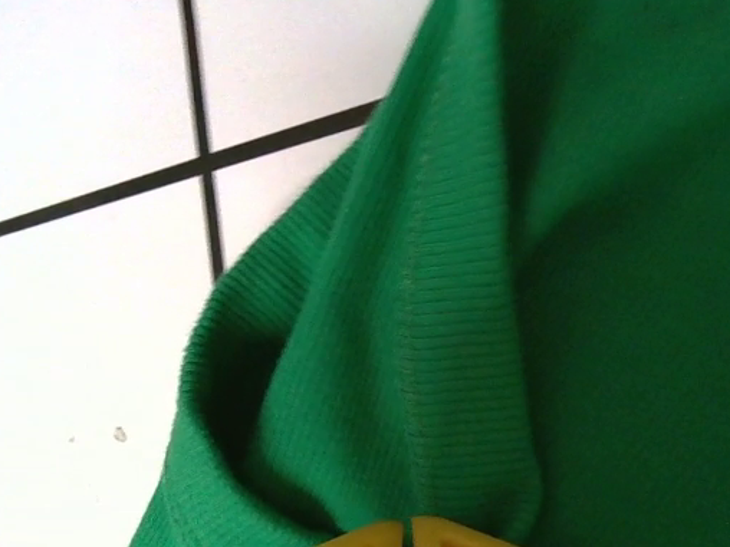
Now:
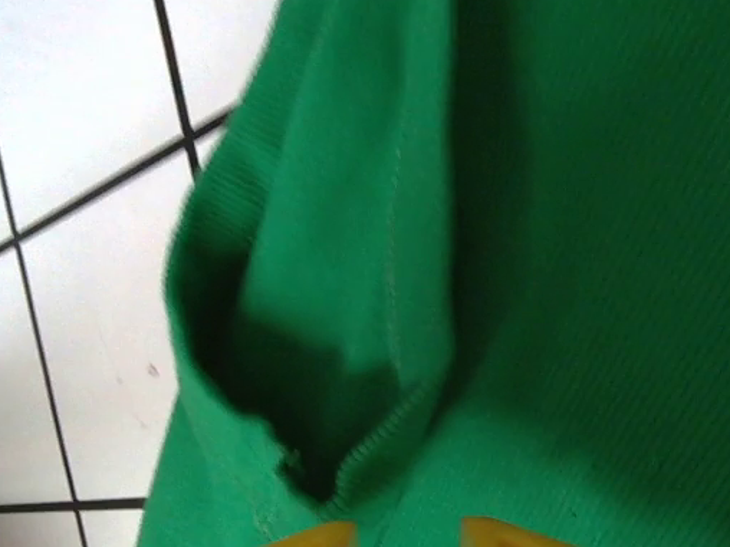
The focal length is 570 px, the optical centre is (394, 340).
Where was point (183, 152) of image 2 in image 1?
[195, 182]
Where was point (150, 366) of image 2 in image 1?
[117, 429]
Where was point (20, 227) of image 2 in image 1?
out of view
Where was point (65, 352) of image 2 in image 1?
[0, 395]
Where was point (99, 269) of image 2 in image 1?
[61, 302]
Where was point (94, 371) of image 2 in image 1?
[37, 424]
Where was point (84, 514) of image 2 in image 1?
out of view
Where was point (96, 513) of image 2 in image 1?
out of view
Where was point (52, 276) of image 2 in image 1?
out of view
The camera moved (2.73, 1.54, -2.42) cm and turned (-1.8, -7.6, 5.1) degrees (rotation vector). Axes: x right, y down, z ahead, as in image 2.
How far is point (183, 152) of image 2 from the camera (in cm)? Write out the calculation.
In image 1: (195, 182)
Lens distortion: small
Without the rotation = (195, 182) rotated by (1.8, 7.6, -5.1) degrees = (262, 183)
Shift in x = 262 − 183 = 79 px
Pixels from centre = 262 − 394 = -132 px
Depth = (focal length × move right − pixels from centre × move ahead) ÷ shift = (570 × 2.73 − (-132) × (-2.42)) ÷ 79 = (1556.1 − 319.44) ÷ 79 = 1236.66 ÷ 79 = 15.7 cm
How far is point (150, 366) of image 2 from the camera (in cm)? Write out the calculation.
In image 1: (117, 429)
Lens distortion: small
Without the rotation = (117, 429) rotated by (1.8, 7.6, -5.1) degrees = (214, 426)
Shift in x = 214 − 150 = 64 px
Pixels from centre = 214 − 394 = -180 px
Depth = (focal length × move right − pixels from centre × move ahead) ÷ shift = (570 × 2.73 − (-180) × (-2.42)) ÷ 64 = (1556.1 − 435.6) ÷ 64 = 1120.5 ÷ 64 = 17.5 cm
